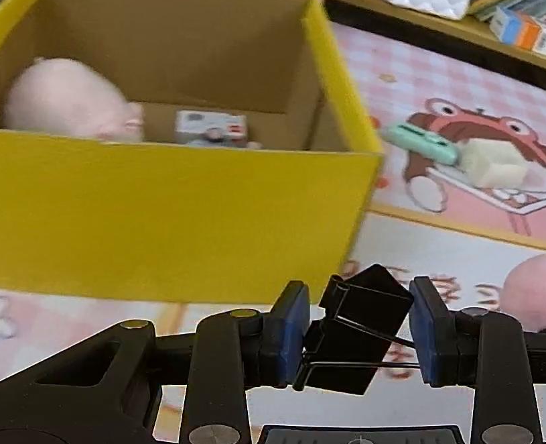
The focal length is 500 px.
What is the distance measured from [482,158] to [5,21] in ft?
1.316

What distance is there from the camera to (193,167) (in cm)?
21.7

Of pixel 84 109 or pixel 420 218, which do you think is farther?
pixel 420 218

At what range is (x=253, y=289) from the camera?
0.942 feet

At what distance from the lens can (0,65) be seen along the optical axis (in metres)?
0.292

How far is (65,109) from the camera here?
0.990 ft

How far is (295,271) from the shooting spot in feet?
0.918

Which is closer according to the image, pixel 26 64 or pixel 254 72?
pixel 26 64

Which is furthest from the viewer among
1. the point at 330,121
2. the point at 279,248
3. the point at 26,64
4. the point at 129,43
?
the point at 129,43

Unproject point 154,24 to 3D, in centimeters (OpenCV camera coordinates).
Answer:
(-10.0, -15.5, 37.4)

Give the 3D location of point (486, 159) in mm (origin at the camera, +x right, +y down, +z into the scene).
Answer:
(187, -53, 410)

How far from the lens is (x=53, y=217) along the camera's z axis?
232 mm

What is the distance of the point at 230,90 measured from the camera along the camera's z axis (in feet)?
1.398

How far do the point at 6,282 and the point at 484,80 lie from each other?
59.8cm

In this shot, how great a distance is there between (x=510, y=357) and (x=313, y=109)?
0.943 ft

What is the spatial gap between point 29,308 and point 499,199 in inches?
15.22

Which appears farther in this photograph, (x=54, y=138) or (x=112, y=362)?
(x=54, y=138)

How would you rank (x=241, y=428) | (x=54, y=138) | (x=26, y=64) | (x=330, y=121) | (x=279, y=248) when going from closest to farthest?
(x=241, y=428)
(x=54, y=138)
(x=279, y=248)
(x=330, y=121)
(x=26, y=64)

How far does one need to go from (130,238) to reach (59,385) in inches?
6.91

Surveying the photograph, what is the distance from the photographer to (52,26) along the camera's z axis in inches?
14.25

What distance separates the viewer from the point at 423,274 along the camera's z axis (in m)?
0.340

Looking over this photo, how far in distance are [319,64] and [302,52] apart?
7.8 cm

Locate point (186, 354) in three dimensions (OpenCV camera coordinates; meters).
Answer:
(-0.018, 0.026, 0.097)
